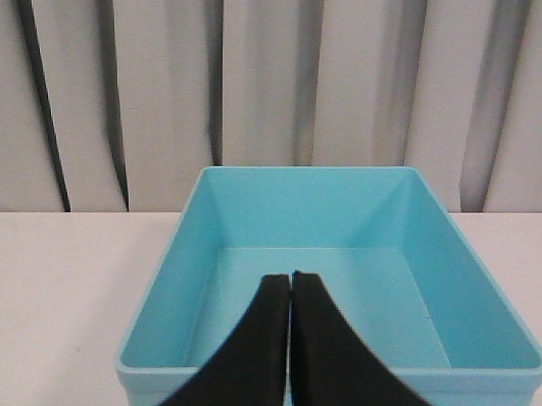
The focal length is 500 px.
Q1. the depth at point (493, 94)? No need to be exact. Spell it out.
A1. six hundred twenty-three millimetres

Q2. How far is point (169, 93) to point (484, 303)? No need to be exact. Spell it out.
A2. four hundred twenty-one millimetres

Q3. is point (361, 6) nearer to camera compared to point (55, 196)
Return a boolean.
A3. true

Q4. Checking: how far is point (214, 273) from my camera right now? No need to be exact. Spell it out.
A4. five hundred forty-six millimetres

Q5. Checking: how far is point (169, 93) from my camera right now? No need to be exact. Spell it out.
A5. six hundred four millimetres

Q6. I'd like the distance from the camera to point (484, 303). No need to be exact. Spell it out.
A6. three hundred fifty-three millimetres

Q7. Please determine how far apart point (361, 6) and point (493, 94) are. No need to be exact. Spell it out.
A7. two hundred seven millimetres

